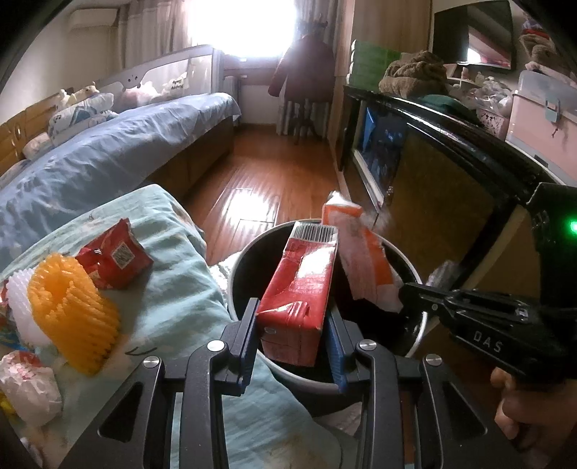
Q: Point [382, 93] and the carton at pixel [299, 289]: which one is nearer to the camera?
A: carton at pixel [299, 289]
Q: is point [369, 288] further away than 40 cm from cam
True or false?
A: False
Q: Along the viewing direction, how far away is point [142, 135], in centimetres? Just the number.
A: 59.0
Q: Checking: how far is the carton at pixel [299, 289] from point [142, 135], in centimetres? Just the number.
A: 83.5
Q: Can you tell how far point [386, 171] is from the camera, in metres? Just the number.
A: 0.655
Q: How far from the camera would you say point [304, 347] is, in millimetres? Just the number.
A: 99
